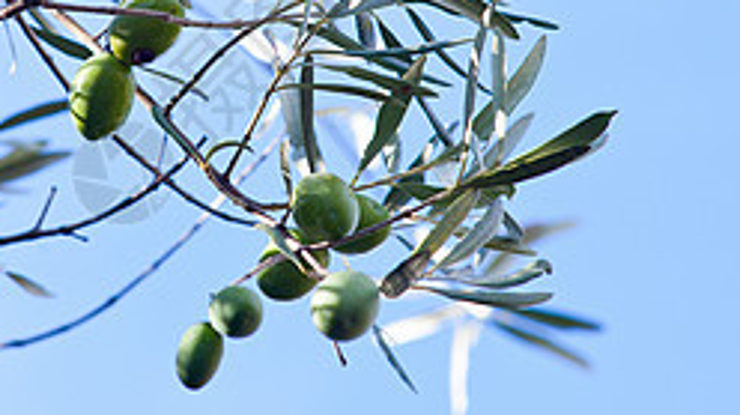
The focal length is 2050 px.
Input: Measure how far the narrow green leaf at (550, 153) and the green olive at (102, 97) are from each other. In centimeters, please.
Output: Taking depth into account, the narrow green leaf at (550, 153) and the green olive at (102, 97) are 13 centimeters apart.
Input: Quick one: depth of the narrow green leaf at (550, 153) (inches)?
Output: The narrow green leaf at (550, 153) has a depth from the camera of 20 inches.
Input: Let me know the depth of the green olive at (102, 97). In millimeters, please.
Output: The green olive at (102, 97) lies at roughly 570 millimeters from the camera.
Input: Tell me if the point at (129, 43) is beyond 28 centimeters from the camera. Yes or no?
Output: yes
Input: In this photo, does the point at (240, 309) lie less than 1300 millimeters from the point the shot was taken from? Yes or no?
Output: yes
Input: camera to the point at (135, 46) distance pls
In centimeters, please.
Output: The camera sees the point at (135, 46) at a depth of 58 centimeters.
